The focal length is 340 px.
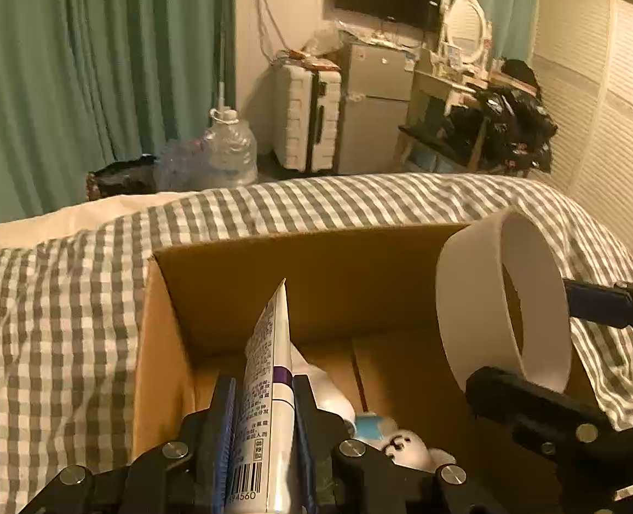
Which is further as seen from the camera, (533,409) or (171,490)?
(533,409)

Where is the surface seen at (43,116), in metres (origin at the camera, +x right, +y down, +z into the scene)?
(-1.121, -0.670, 1.007)

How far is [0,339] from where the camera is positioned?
19.0 centimetres

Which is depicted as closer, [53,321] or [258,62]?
[53,321]

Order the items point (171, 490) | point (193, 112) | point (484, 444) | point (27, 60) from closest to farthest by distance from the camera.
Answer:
point (171, 490) < point (484, 444) < point (27, 60) < point (193, 112)

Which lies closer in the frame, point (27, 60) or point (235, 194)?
point (235, 194)

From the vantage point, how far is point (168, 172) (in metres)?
1.547

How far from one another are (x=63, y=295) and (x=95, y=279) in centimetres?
3.3

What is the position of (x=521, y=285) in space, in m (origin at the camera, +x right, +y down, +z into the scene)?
(0.110, 0.011, 0.156)

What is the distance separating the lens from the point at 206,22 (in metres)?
1.550

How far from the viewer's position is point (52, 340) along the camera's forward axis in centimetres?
19.7

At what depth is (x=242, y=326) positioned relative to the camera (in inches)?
8.29

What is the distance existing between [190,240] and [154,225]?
4.6 centimetres

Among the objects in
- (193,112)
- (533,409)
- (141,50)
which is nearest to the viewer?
(533,409)

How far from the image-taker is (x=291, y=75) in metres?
1.480

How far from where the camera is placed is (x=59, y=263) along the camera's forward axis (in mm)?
253

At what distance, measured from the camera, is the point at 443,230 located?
0.196 m

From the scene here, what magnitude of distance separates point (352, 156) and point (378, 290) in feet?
5.791

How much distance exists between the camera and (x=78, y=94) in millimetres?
1378

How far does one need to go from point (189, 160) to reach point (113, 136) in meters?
0.714

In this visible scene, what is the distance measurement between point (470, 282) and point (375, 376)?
150 millimetres

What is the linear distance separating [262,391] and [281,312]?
39 millimetres

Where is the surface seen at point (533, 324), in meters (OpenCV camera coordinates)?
(0.114, 0.030, 0.146)
